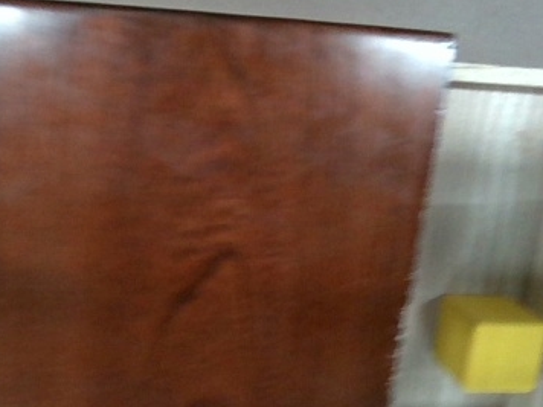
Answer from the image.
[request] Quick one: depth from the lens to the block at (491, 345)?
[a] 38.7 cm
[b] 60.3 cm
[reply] a
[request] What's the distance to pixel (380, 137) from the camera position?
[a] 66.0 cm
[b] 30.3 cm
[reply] b
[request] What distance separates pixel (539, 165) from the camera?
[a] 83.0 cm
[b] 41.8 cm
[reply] b
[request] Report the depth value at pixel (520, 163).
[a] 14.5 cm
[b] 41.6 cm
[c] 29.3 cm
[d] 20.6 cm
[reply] b
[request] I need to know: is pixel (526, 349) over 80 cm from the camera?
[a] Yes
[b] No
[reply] b
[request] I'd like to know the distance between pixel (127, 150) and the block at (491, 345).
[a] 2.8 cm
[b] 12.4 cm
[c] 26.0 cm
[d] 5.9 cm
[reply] c
